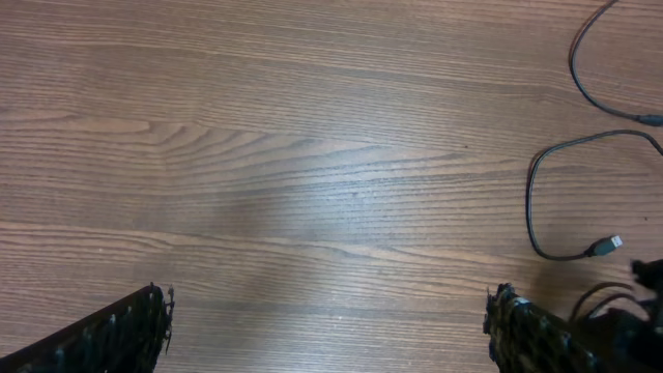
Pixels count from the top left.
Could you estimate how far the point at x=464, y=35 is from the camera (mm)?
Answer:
432 millimeters
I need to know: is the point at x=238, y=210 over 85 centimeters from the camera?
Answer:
No
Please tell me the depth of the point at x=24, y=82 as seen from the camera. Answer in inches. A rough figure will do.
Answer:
14 inches
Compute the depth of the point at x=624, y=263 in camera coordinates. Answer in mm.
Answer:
429 millimeters
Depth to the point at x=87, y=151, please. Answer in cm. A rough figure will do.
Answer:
37 centimeters
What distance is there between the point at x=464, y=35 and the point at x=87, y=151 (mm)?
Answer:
473 millimeters
